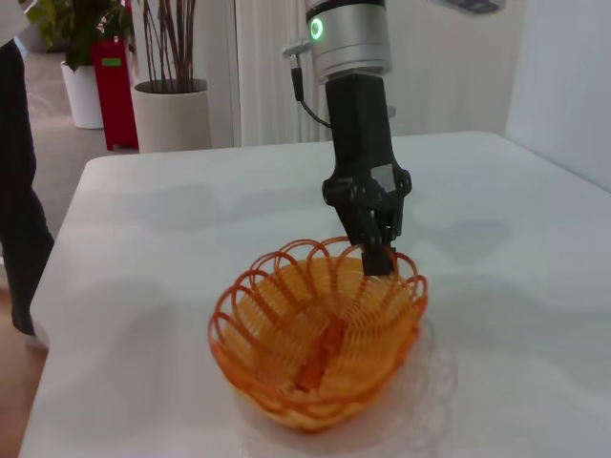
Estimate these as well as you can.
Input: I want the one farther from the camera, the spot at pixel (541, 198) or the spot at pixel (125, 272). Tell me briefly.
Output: Farther: the spot at pixel (541, 198)
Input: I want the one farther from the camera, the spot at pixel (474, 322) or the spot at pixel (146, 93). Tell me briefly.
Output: Farther: the spot at pixel (146, 93)
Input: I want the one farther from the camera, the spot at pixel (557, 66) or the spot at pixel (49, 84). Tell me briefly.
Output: Farther: the spot at pixel (49, 84)
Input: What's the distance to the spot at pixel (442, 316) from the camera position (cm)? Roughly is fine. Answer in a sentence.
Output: Its depth is about 44 centimetres.
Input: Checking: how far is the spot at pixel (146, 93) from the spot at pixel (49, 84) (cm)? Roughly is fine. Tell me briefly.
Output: Approximately 208 centimetres.
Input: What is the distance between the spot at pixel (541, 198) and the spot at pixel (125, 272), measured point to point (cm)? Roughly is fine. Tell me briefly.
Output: roughly 45 centimetres
